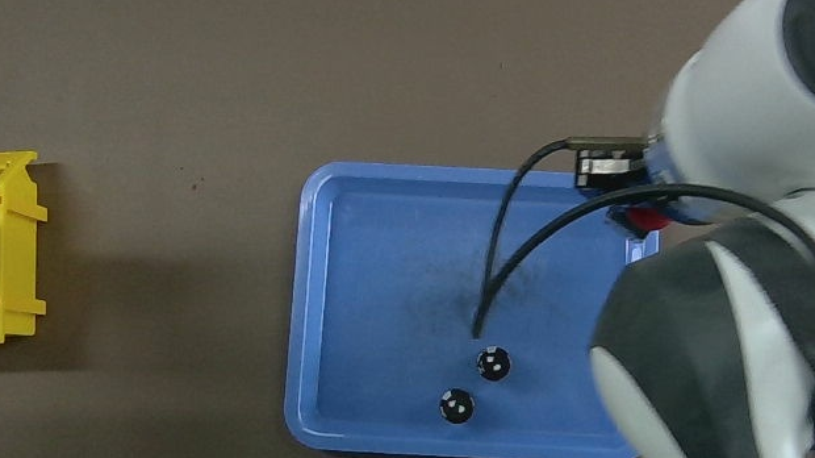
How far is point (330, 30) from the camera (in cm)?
88.6
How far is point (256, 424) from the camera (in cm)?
84.0
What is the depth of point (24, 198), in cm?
82.0
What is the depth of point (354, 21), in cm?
88.5
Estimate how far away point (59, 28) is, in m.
0.881
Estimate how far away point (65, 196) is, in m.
0.856
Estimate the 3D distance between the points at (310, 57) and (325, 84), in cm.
3.1
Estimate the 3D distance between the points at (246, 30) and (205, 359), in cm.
32.2
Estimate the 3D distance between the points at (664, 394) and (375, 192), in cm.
56.0
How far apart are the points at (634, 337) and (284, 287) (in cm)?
56.6
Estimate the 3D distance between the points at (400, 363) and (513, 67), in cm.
30.7
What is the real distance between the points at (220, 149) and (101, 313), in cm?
19.0
